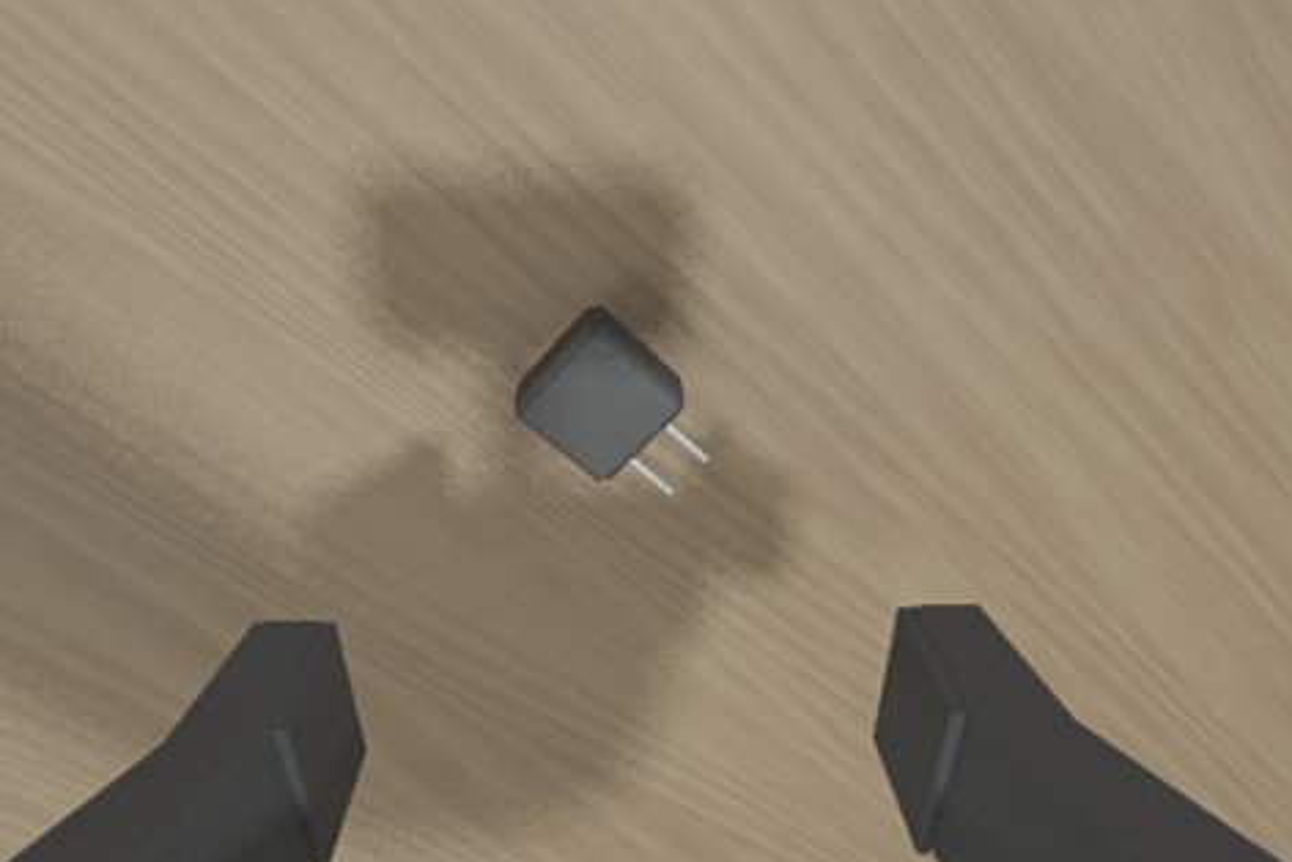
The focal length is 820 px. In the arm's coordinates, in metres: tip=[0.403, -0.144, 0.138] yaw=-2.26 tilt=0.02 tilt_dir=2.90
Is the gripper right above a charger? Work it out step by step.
Charger: at (604, 399)
Spot straight below the gripper: (605, 346)
Error right in the image ≈ 0.000 m
Error up in the image ≈ -0.013 m
Image right, in the arm's axes = (cos(yaw), sin(yaw)) = (cos(-2.26), sin(-2.26)) = (-0.636, -0.772)
Image up, in the arm's axes = (-sin(yaw), cos(yaw)) = (0.772, -0.636)
Move = error right × image right + error up × image up = 0.000 × (-0.636, -0.772) + (-0.013) × (0.772, -0.636) = (-0.010, 0.008) m
New position = tip + move = (0.403, -0.144) + (-0.010, 0.008) = (0.393, -0.136) m
Distance to move = √((-0.010)² + 0.008²) = 0.013 m
Lined up (within 0.02 m)? 0.013 < 0.02, so yes
